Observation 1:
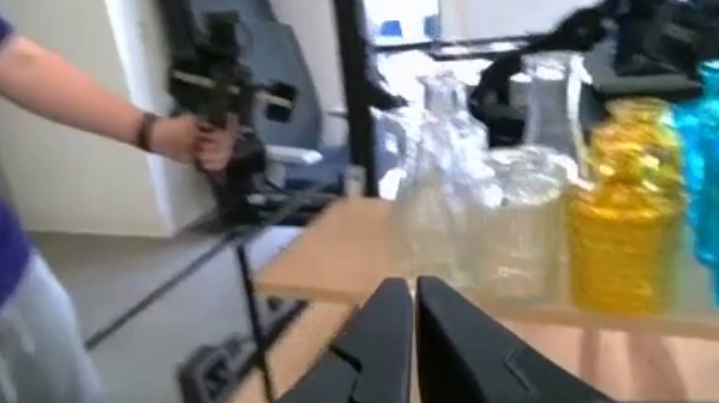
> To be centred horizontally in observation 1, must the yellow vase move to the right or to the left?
left
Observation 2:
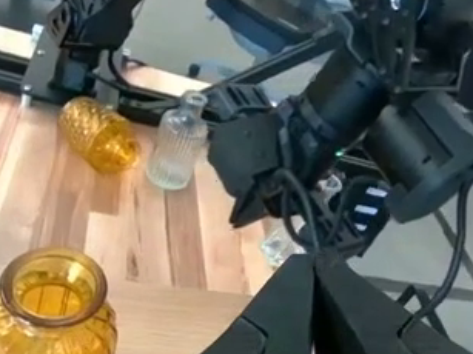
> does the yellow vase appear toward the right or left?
left
